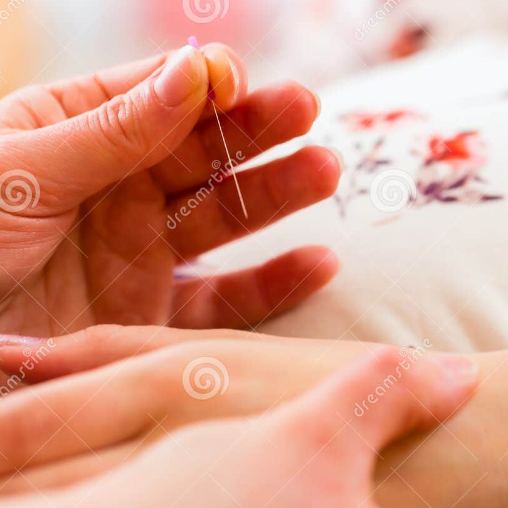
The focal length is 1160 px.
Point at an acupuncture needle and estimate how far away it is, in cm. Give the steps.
Pixel: (222, 135)
Edge pixels: (192, 35), (247, 216)
Size in pixels = √((247 - 192)² + (216 - 35)²) = 189 px
Real size ≈ 5.2 cm
Distance = focal length × real size / size in pixels = 1160 × 5.2 / 189 = 31.9 cm
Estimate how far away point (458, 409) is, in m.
0.280
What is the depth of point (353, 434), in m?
0.257
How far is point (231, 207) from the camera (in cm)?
35.5
